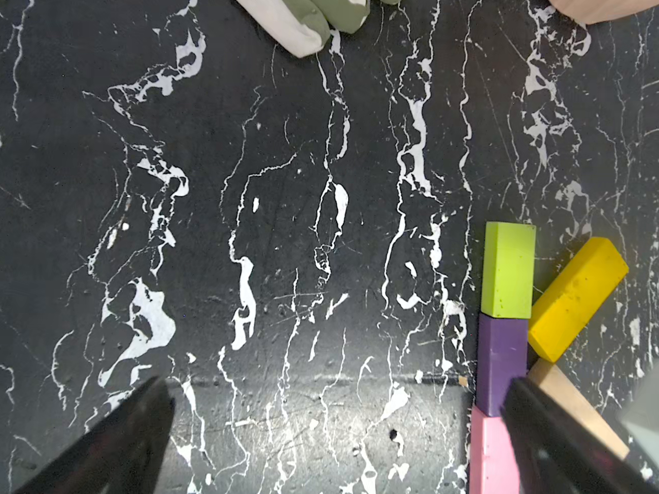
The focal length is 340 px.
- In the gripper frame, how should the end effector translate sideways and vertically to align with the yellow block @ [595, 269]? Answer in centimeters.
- Right by 18.3 cm; down by 6.2 cm.
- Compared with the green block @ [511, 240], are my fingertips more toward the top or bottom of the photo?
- Bottom.
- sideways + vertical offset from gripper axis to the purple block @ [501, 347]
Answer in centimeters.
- Right by 10.6 cm; down by 9.5 cm.
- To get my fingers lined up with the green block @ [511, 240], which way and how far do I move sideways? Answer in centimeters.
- Right by 11.5 cm.
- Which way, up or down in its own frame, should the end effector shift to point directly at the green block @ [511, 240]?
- Down.
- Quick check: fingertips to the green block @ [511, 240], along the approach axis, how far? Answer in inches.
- Approximately 5.3 in.
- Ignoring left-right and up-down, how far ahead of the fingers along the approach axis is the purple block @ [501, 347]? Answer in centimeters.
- Approximately 10.1 cm.
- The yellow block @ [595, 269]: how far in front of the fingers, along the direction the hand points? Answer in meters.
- Approximately 0.138 m.
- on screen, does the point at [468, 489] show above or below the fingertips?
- Below.
